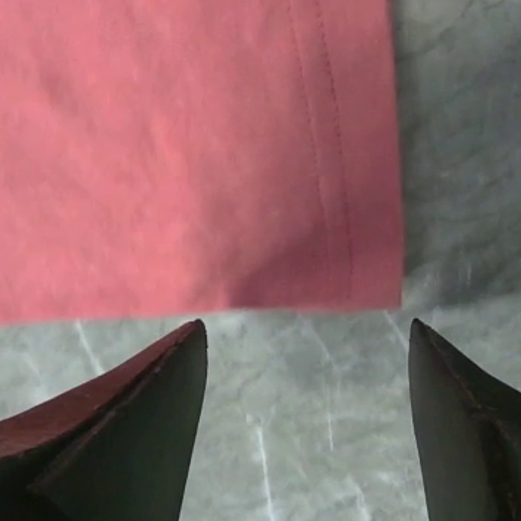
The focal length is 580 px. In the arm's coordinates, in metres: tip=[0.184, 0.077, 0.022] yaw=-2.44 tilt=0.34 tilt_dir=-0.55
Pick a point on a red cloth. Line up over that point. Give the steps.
Red cloth: pixel (113, 116)
Spot straight below the gripper: (313, 301)
Error right in the picture ≈ -0.049 m
Error up in the picture ≈ 0.052 m
Picture right, in the arm's axes = (cos(yaw), sin(yaw)) = (cos(-2.44), sin(-2.44)) = (-0.764, -0.645)
Picture up, in the arm's axes = (-sin(yaw), cos(yaw)) = (0.645, -0.764)
Move = error right × picture right + error up × picture up = -0.049 × (-0.764, -0.645) + 0.052 × (0.645, -0.764) = (0.071, -0.008) m
Goal = tip + move = (0.184, 0.077) + (0.071, -0.008) = (0.255, 0.069) m
Distance to move = √(0.071² + (-0.008)²) = 0.071 m
Already lined up (within 0.02 m)? 0.071 ≥ 0.02, so no
